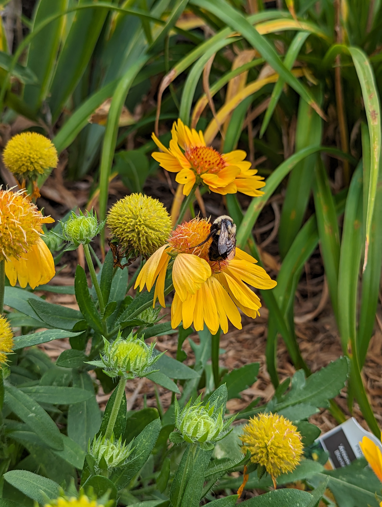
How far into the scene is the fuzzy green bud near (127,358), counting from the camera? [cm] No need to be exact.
About 20 cm.
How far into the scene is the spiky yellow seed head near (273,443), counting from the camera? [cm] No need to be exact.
About 23 cm.
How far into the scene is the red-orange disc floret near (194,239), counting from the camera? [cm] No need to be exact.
About 23 cm.
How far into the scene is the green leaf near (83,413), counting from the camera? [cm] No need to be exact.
About 25 cm.
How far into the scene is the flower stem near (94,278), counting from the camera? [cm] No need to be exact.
About 23 cm.
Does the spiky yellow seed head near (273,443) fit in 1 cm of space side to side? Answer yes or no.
No.
